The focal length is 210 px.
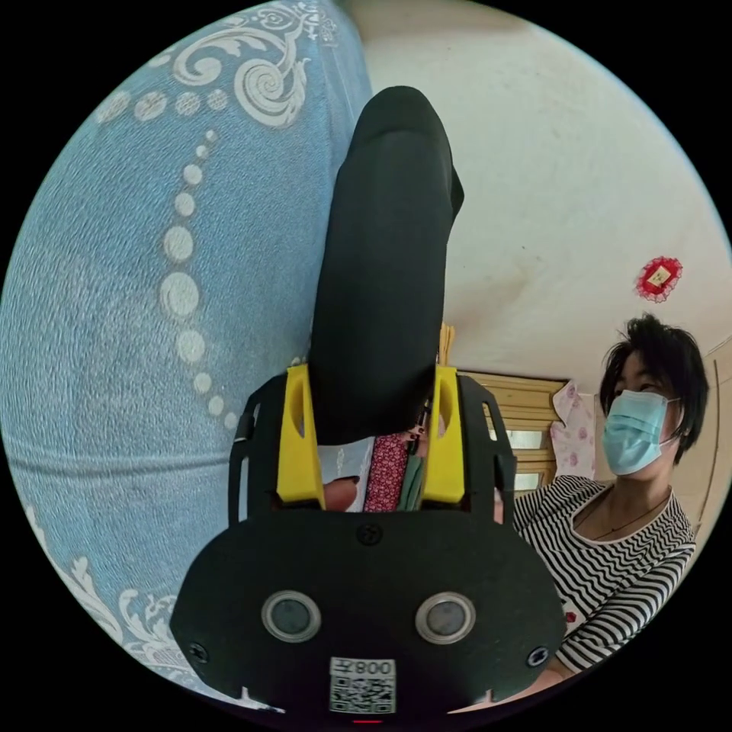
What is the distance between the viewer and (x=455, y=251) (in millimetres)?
772
